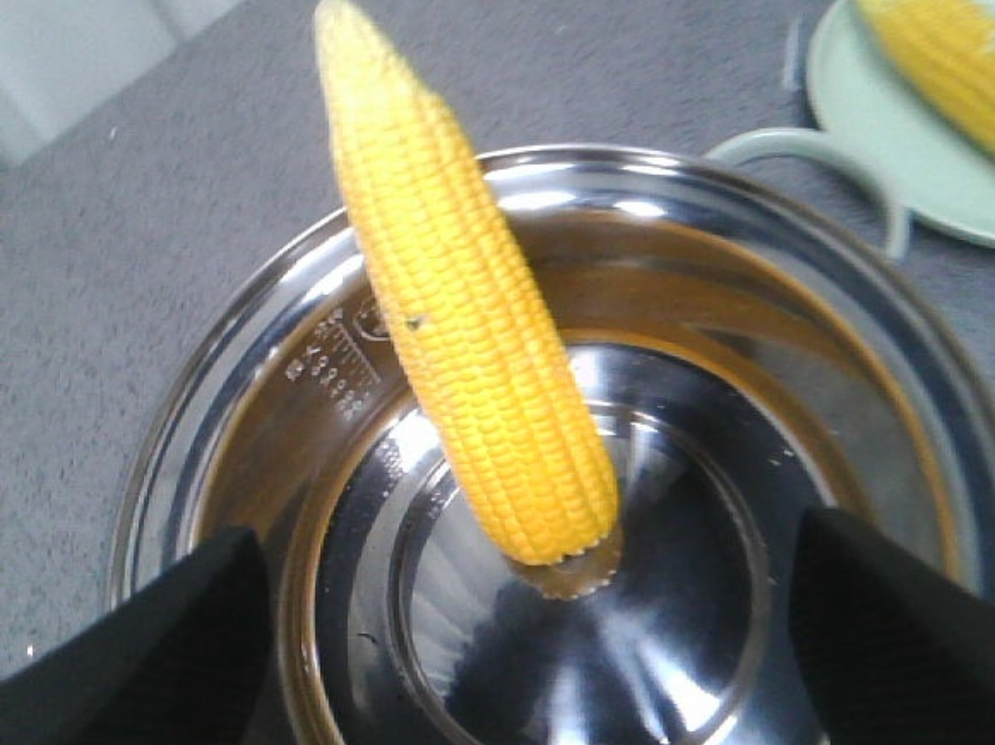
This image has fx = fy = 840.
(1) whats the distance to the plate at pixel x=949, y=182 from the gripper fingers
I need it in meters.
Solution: Around 0.356 m, I'd say.
